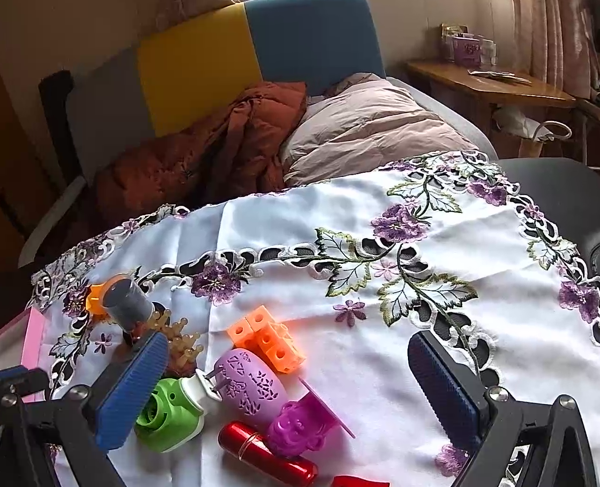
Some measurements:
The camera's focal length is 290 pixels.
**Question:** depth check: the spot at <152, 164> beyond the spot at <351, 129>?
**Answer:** yes

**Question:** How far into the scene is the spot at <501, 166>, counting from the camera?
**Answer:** 14 inches

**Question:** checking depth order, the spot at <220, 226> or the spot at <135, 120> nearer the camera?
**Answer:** the spot at <220, 226>

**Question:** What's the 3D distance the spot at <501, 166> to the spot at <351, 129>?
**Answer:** 11 inches

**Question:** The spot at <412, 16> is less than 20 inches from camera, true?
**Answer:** no

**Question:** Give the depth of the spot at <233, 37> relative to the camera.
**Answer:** 26 inches

